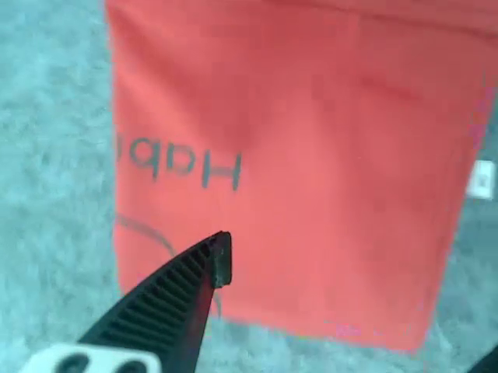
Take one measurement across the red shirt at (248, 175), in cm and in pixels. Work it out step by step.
True size ≈ 16.8 cm
Edges: (116, 175), (469, 175)
Apparent size = 469 - 116 = 353 px
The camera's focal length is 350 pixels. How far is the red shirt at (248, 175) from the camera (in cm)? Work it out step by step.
Distance from the camera = focal length * true size / apparent size = 350 * 16.8 / 353 = 16.7 cm
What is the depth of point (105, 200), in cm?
18.3
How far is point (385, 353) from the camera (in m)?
0.194
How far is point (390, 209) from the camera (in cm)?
16.7
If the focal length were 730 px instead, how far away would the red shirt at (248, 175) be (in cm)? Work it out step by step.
Distance from the camera = focal length * true size / apparent size = 730 * 16.8 / 353 = 34.7 cm
